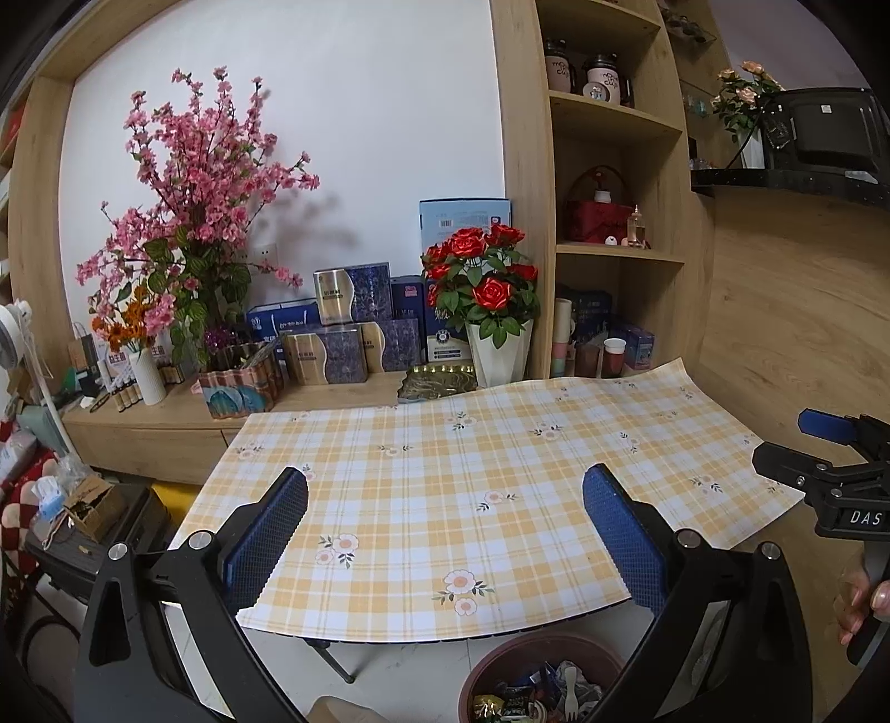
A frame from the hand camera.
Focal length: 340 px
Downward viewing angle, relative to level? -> 23 degrees
